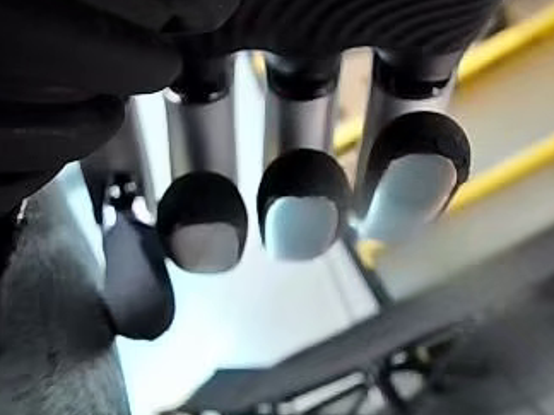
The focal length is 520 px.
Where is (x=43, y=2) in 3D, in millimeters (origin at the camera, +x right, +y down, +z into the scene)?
(-23, -20, 50)

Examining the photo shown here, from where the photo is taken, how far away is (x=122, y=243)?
102mm

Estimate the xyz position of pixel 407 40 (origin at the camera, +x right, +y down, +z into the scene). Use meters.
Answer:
(0.021, -0.028, 0.093)

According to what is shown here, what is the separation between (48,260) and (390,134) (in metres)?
0.07

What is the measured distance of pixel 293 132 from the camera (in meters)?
0.12

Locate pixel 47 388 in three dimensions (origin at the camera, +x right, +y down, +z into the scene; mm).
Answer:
(-41, 33, 87)

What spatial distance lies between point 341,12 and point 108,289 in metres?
0.07

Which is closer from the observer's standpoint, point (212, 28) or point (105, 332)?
point (212, 28)

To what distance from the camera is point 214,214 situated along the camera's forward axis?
0.11m

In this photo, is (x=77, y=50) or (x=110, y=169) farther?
(x=110, y=169)

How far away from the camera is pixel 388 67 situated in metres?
0.11

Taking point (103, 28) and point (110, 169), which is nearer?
point (103, 28)

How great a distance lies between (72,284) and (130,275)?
12mm

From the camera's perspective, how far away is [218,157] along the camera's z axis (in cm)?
12.0

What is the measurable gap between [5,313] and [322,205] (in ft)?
0.23

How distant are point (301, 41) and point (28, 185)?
0.05m

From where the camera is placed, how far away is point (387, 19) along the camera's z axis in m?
0.09

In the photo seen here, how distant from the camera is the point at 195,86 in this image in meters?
0.11

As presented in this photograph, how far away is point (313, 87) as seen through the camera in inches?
4.62

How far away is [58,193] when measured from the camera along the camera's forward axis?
0.372ft
